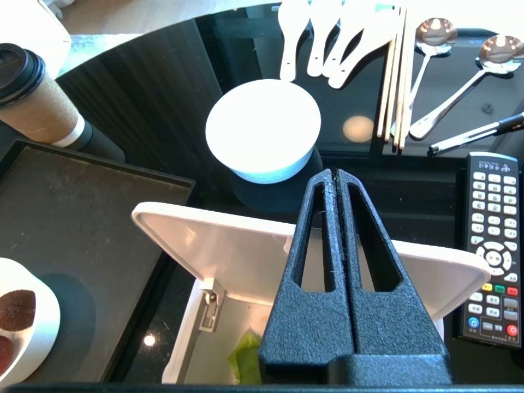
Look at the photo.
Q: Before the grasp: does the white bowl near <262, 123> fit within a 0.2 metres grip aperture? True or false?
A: true
